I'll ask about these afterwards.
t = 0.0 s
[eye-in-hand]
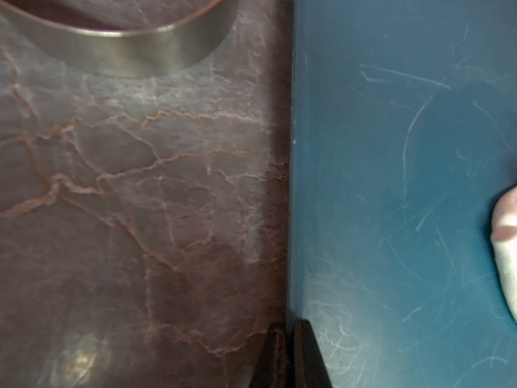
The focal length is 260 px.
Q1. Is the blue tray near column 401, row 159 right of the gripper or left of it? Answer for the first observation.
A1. Right.

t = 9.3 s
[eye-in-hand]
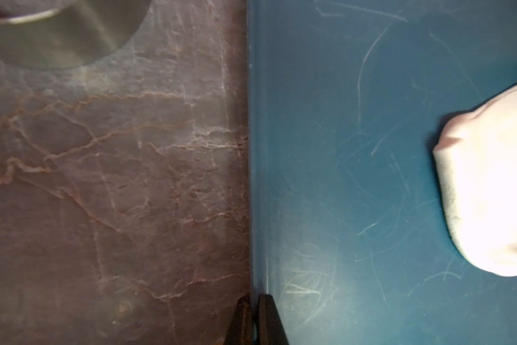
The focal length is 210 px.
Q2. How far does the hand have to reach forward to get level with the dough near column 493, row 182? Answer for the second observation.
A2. 3.4cm.

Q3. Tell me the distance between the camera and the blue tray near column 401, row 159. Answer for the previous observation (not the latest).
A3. 11.3cm.

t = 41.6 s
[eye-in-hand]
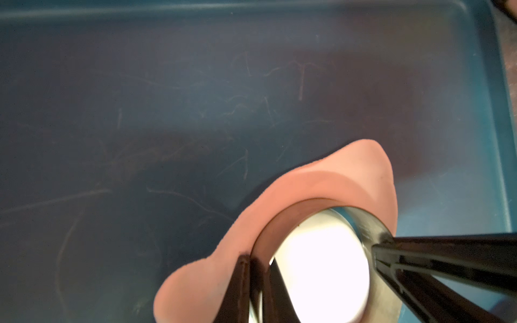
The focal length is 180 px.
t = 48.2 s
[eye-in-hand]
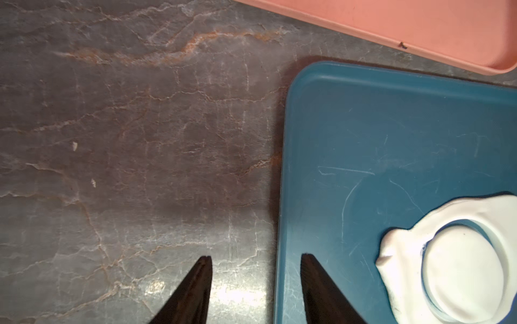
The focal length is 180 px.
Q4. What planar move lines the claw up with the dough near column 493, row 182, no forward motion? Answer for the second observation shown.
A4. Right: 12.1cm; up: 4.1cm.

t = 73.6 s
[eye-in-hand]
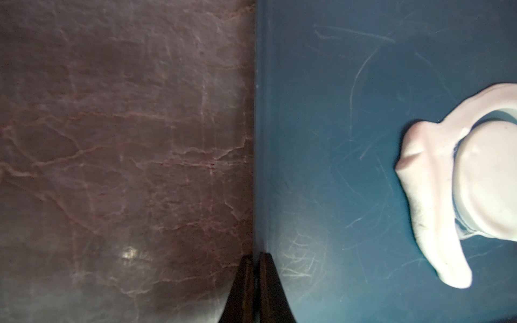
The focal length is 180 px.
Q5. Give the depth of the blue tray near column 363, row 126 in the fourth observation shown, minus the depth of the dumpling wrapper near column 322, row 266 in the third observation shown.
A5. 5.2cm.

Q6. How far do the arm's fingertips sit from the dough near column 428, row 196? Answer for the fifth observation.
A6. 10.7cm.

